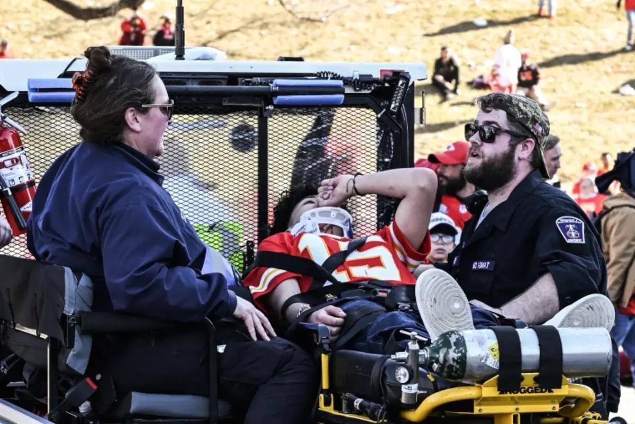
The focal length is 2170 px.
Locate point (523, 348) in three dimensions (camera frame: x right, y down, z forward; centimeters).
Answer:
(65, 43, 684)

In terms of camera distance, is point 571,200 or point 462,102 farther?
point 462,102

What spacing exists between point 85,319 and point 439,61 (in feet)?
147

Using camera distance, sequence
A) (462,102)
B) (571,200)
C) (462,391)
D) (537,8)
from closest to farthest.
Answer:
1. (462,391)
2. (571,200)
3. (462,102)
4. (537,8)

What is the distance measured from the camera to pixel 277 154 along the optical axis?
34.2ft

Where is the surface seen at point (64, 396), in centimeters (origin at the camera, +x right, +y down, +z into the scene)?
(-88, 64, 756)

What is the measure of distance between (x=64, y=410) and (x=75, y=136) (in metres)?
2.72

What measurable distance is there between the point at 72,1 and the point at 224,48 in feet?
15.3

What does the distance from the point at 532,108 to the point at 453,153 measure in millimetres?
4954

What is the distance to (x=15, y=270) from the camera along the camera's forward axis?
25.4 ft

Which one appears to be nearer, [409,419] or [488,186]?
[409,419]

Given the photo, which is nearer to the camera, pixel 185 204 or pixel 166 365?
pixel 166 365

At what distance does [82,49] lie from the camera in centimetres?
5269

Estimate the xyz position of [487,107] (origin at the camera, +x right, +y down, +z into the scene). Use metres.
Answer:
(0.77, -0.47, 9.84)

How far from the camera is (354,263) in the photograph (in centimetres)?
961

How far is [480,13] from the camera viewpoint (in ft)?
199

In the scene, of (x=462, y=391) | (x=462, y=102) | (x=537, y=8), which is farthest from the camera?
(x=537, y=8)

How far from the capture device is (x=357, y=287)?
8.98 metres

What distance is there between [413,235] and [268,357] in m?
2.29

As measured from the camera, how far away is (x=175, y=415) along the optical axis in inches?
293

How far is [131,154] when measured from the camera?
7.48m

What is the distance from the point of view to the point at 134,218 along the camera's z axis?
7.05m

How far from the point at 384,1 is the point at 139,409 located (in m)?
54.4
